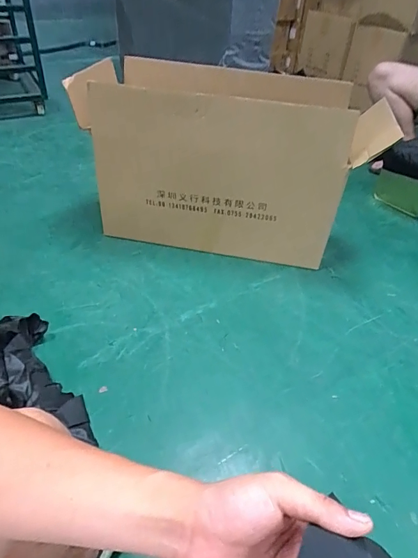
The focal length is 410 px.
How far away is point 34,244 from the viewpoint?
4.600ft

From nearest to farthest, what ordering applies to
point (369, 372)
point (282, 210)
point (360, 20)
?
point (369, 372) < point (282, 210) < point (360, 20)

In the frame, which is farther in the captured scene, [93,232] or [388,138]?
[93,232]

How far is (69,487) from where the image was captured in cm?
30.3

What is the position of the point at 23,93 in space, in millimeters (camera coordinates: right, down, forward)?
(-953, -953, 2124)

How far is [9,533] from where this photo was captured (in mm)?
303

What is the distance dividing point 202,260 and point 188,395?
20.09 inches

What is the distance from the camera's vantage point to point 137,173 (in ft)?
5.083

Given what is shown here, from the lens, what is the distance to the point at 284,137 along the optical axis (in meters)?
1.173

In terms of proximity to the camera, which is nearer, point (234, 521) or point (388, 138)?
point (234, 521)

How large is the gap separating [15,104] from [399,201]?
199.5cm

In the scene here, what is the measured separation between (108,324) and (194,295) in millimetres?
275

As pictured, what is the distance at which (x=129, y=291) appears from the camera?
1290 mm

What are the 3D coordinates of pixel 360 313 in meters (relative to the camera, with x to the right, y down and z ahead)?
(0.466, 0.107, 1.273)

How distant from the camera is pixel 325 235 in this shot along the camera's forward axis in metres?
1.355

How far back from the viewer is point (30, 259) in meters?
1.334

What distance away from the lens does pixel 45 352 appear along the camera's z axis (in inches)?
42.54

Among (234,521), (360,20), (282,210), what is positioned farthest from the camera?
(360,20)

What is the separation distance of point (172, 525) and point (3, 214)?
1532 millimetres

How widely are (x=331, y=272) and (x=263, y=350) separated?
1.377ft

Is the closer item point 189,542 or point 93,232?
point 189,542

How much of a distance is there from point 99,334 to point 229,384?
389mm

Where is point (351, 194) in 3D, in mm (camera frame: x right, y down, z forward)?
(609, -360, 1766)
